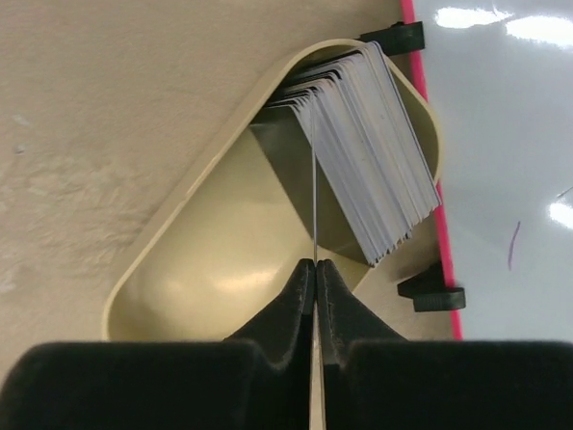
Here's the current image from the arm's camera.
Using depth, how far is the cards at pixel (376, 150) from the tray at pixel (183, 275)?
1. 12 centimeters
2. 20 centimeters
1. 12 centimeters
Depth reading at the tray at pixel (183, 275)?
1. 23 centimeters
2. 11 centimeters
1. 23 centimeters
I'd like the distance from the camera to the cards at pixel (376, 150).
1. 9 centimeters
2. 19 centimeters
2. 19 centimeters
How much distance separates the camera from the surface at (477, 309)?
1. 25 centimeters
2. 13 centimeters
1. 25 centimeters
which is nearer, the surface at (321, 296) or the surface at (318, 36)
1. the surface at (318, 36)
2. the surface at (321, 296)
2. the surface at (321, 296)
